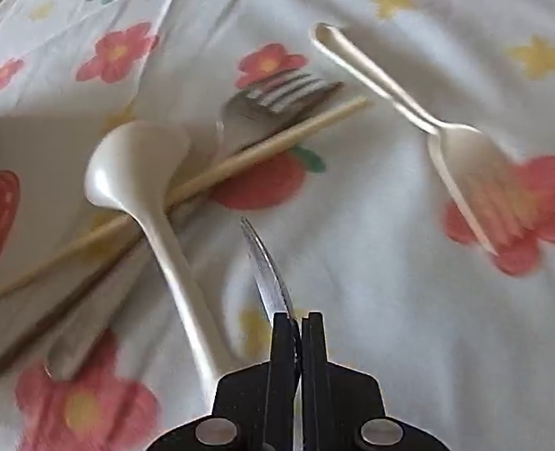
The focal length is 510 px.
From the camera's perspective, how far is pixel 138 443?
165 millimetres

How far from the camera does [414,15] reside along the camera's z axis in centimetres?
24.2

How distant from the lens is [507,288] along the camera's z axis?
0.524 ft

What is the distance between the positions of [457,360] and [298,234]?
0.245 ft

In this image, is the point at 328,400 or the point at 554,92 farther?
the point at 554,92

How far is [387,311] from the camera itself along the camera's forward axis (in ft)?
0.551

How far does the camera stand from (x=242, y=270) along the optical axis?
19.1cm

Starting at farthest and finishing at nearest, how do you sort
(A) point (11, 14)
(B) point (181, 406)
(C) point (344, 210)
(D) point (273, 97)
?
(A) point (11, 14), (D) point (273, 97), (C) point (344, 210), (B) point (181, 406)

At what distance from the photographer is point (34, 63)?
321 mm

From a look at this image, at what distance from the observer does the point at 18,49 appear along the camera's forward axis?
34.3 centimetres

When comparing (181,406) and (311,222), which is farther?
(311,222)

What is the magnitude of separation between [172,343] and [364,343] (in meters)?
0.070

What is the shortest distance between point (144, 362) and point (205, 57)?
0.540 ft

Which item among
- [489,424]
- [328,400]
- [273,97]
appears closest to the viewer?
[328,400]

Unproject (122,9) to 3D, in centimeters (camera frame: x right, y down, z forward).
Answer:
(-10.9, -14.9, 32.4)

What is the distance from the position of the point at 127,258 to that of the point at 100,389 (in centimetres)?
5.6

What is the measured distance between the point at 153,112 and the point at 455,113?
0.483 feet

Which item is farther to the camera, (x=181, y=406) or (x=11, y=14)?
(x=11, y=14)

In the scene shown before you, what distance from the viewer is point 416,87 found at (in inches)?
8.48

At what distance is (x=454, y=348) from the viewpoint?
0.155m

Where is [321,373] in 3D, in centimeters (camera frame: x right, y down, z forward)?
(0.8, 2.9, 9.7)

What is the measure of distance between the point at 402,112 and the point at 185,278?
0.367 feet

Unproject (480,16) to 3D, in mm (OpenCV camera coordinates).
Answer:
(102, -106, 230)
